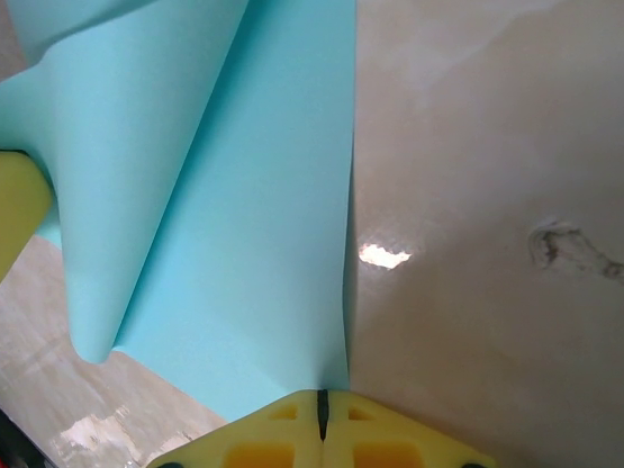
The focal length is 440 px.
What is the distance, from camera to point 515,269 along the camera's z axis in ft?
0.195

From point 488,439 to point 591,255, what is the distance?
0.120 ft

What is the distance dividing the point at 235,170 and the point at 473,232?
46mm

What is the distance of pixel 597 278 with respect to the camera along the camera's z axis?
0.053 m

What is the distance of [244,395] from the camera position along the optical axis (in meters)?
0.112

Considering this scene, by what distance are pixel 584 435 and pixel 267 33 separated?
7.6cm

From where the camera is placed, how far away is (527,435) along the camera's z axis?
0.218ft

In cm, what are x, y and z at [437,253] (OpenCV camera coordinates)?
(1.9, 0.3, 6.6)

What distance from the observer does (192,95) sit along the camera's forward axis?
77 mm

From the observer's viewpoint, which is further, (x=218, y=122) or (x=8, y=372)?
(x=8, y=372)

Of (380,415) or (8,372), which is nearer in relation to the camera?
(380,415)

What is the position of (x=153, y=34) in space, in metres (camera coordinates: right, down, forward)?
(-0.024, -0.031, 0.069)

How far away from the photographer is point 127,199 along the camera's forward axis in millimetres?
92

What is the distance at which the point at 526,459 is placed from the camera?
6.8 centimetres

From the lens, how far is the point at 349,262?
0.254 ft

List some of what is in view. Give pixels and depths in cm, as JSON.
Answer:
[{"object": "paper", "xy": [244, 232], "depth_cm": 9.0}, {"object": "small scuff", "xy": [577, 253], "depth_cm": 5.4}]

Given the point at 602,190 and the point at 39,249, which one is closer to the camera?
the point at 602,190

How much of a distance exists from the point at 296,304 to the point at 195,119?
40 mm
